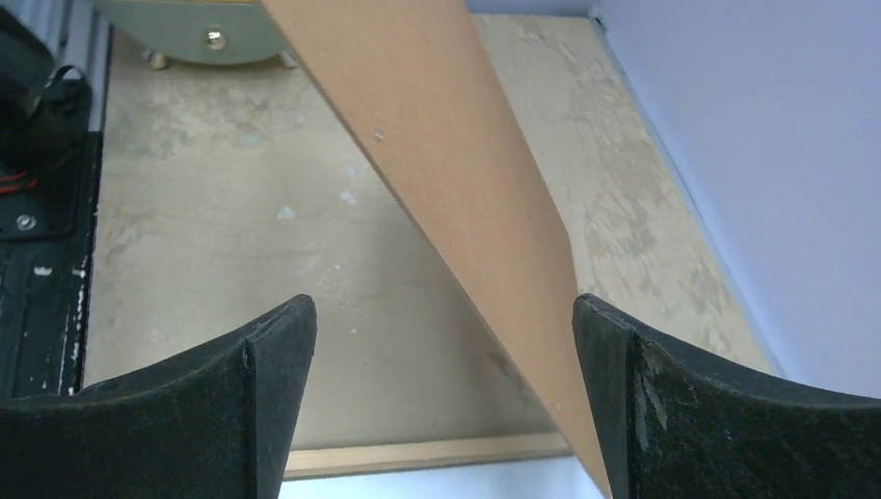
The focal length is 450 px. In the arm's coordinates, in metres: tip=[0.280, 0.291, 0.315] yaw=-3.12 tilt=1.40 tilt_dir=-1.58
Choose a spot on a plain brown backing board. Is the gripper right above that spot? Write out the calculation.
Plain brown backing board: at (393, 57)
Spot straight below the gripper: (376, 430)
Offset right in the picture: about -0.025 m, after correcting for the viewing angle (in raw pixels, the point is right of the landing spot)
Offset up in the picture: about 0.112 m
Picture right, in the arm's axes = (cos(yaw), sin(yaw)) = (cos(-3.12), sin(-3.12)) = (-1.000, -0.022)
Picture up, in the arm's axes = (-sin(yaw), cos(yaw)) = (0.022, -1.000)
Move = offset right * picture right + offset up * picture up = -0.025 * (-1.000, -0.022) + 0.112 * (0.022, -1.000) = (0.027, -0.111) m
Target = tip + move = (0.280, 0.291) + (0.027, -0.111) = (0.307, 0.180) m
Length of the move = sqrt(0.027^2 + (-0.111)^2) = 0.114 m
Lined up (within 0.02 m)? 0.114 >= 0.02, so no
